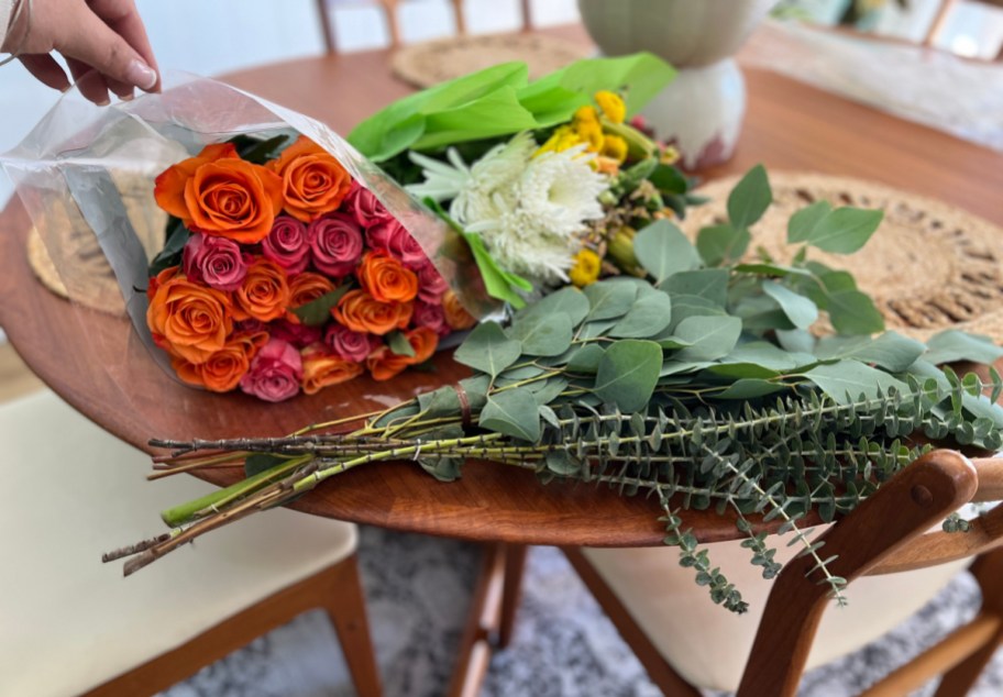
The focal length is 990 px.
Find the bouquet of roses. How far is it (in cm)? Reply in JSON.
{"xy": [287, 275], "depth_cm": 69.2}
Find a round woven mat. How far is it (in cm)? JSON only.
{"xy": [481, 56], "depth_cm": 141.1}
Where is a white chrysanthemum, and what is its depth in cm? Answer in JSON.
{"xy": [520, 201], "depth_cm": 73.7}
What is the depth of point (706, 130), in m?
1.061
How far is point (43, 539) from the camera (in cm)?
87.3
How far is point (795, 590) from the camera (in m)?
0.667
